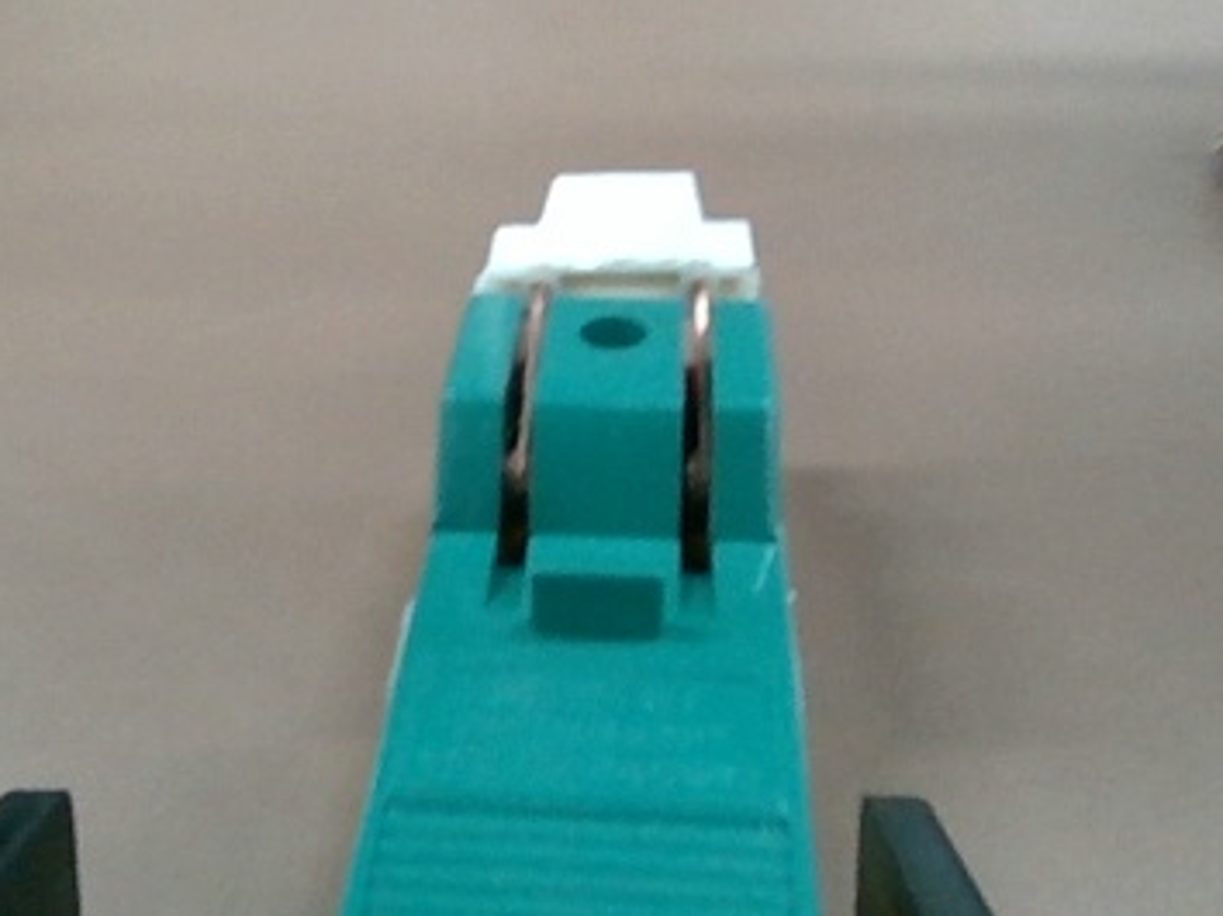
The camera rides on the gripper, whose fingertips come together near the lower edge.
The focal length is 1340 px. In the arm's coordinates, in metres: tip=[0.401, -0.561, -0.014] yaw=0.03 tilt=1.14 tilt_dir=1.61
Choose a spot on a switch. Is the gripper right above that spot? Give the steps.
Switch: at (595, 665)
Where the gripper would land: (465, 874)
Offset right in the picture ≈ 0.017 m
Offset up in the picture ≈ -0.004 m
Picture right, in the arm's axes = (cos(yaw), sin(yaw)) = (cos(0.03), sin(0.03)) = (1.000, 0.030)
Picture up, in the arm's axes = (-sin(yaw), cos(yaw)) = (-0.030, 1.000)
Move = offset right * picture right + offset up * picture up = 0.017 * (1.000, 0.030) + (-0.004) * (-0.030, 1.000) = (0.017, -0.003) m
New position = tip + move = (0.401, -0.561) + (0.017, -0.003) = (0.418, -0.564) m
Distance to move = sqrt(0.017^2 + (-0.003)^2) = 0.017 m
Lined up (within 0.02 m)? 0.017 < 0.02, so yes
